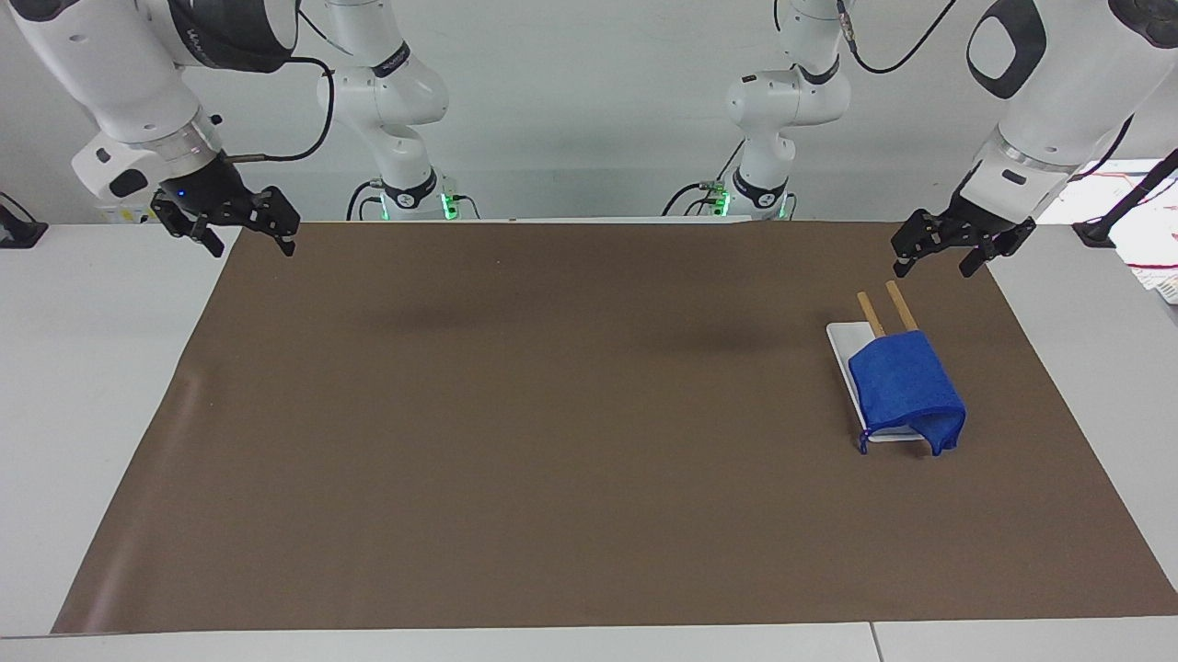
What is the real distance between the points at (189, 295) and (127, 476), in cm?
37.4
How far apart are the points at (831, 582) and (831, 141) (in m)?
1.494
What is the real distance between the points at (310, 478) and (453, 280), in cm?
44.9
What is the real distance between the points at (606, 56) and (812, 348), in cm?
103.5
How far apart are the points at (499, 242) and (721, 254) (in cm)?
47.5
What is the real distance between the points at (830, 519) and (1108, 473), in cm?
48.9
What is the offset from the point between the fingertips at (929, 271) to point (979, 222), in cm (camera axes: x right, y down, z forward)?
-1.7, -4.3, -12.0
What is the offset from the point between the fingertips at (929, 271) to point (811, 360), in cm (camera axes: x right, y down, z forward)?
-4.2, 13.4, 29.3
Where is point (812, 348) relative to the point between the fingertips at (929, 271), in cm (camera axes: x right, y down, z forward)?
-3.5, 11.0, 30.8
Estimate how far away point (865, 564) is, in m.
0.835
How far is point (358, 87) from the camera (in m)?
1.073
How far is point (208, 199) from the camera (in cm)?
61.6
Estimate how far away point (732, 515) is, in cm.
87.6
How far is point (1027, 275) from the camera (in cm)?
119.4
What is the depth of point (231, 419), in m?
0.950
